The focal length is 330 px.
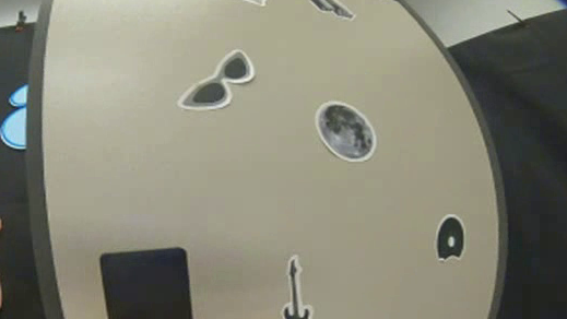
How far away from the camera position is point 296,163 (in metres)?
0.20

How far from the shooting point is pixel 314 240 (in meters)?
0.19

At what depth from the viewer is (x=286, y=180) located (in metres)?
0.19

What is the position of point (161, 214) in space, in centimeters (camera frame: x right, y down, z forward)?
(-6.0, 3.0, 15.2)

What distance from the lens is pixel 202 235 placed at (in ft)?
0.53

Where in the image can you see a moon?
(345, 132)

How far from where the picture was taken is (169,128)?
0.547 ft

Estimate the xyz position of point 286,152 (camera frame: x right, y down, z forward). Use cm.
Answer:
(0.2, -0.5, 19.8)

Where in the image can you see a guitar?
[293, 311]

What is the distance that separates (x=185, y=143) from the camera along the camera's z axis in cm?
16.9

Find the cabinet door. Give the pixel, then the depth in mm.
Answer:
(165, 157), 161 mm

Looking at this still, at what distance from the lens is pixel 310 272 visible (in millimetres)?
188

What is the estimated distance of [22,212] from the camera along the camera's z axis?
48.1cm

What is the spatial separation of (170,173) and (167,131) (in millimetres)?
26
